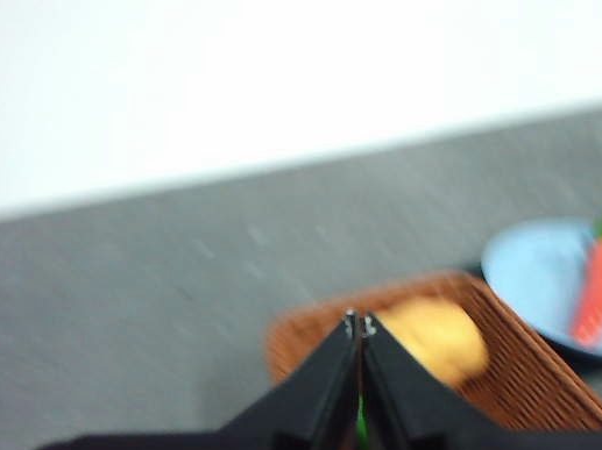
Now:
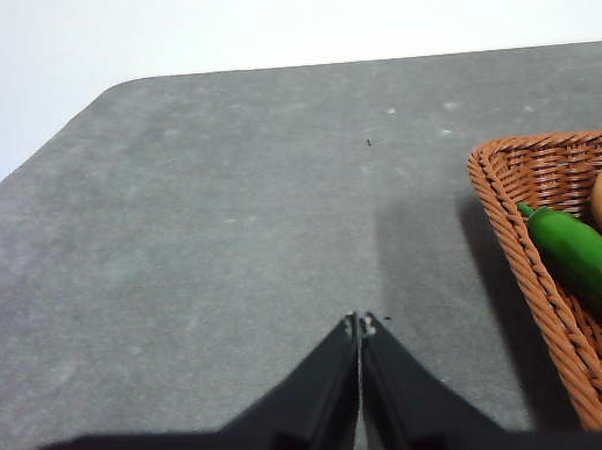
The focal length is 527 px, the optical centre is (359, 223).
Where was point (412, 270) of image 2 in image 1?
hidden
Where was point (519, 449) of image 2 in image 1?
on the gripper
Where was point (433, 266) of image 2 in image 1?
hidden
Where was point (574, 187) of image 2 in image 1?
hidden
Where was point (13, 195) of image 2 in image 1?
out of view
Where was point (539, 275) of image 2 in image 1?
out of view
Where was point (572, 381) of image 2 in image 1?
out of view
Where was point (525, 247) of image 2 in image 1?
hidden
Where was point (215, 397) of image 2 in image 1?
out of view
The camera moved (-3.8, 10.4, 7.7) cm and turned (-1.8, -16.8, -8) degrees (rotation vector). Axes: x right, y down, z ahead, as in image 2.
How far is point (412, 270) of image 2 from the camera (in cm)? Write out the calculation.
Match in image 1: hidden, so can't triangulate
Depth by eye: about 33.7 cm
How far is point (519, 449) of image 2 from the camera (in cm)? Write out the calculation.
Match in image 1: it moves with the camera, so can't triangulate
Depth by eye: about 5.4 cm
